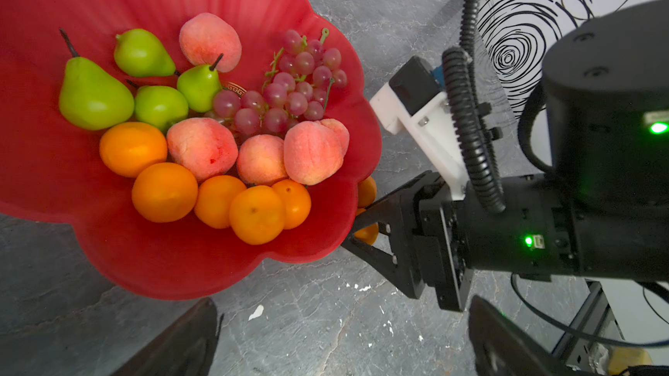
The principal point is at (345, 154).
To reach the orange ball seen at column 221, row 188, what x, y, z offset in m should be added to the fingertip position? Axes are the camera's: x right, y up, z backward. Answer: (-0.076, 0.035, -0.069)
